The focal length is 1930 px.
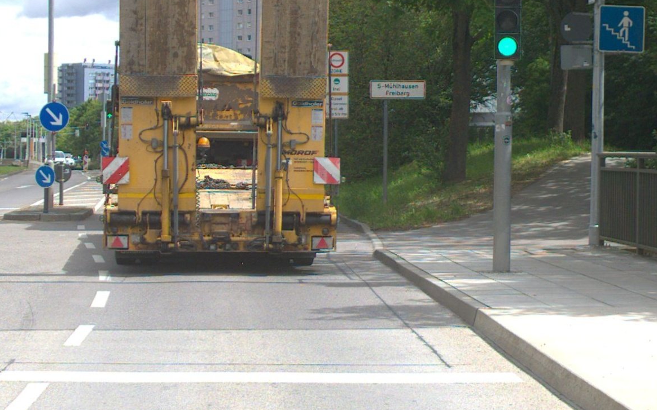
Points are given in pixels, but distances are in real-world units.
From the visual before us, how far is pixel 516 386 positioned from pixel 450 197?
23.6 meters

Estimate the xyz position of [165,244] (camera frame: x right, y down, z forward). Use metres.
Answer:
(-1.73, 0.41, 20.40)

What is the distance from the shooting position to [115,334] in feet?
49.7

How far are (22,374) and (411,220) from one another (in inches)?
790

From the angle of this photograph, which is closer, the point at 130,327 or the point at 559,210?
the point at 130,327

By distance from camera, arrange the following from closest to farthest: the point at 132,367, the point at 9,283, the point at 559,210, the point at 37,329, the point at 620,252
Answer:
the point at 132,367, the point at 37,329, the point at 9,283, the point at 620,252, the point at 559,210

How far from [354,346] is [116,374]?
2.43m

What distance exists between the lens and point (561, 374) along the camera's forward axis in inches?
480

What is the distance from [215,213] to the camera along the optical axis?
67.3 feet

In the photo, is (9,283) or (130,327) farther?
(9,283)

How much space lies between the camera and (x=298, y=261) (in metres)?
22.0

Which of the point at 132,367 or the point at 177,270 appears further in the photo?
the point at 177,270

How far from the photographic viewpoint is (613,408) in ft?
34.5

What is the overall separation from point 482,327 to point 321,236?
16.5ft

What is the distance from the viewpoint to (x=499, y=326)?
15.1m

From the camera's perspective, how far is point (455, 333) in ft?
50.7

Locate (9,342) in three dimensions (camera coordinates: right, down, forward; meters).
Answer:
(-2.41, 1.03, 14.61)

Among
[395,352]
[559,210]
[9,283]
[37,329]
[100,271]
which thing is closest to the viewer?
[395,352]

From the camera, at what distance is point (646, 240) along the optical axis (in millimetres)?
23004

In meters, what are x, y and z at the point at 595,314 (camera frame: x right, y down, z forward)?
(2.12, 0.87, 15.40)

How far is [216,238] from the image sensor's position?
808 inches

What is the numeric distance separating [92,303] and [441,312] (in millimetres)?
3214

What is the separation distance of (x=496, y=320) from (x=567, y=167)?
21909 millimetres
